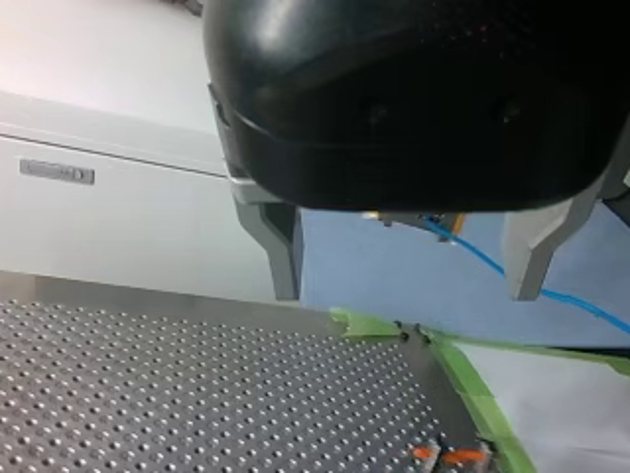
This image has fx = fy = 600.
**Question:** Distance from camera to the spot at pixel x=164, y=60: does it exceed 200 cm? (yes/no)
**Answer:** no

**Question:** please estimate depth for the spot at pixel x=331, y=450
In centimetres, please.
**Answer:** approximately 49.6 cm

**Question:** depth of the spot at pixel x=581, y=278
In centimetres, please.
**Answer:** approximately 95.5 cm

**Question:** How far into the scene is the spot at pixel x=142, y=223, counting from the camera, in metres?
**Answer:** approximately 1.136 m

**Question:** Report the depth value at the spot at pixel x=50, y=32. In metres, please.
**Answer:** approximately 1.214 m

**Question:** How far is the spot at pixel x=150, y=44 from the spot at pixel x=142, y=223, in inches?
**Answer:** approximately 15.1 in

